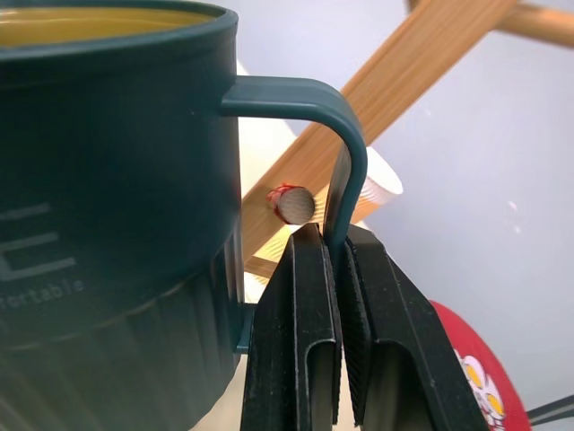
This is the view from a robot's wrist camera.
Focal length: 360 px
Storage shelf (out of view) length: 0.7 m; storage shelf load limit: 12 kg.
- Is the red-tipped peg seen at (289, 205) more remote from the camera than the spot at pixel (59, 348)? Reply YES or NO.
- YES
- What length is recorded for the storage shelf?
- The recorded length of the storage shelf is 0.7 m.
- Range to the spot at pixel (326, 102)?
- 2.6 inches
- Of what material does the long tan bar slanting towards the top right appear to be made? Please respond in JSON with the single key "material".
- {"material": "wood"}
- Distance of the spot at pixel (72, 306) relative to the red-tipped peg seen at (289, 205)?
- 3.9 inches
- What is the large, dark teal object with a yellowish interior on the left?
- A mug
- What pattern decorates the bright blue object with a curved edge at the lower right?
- The object with a curved edge at the lower right is red rather than blue, and it bears a white and yellow floral pattern.
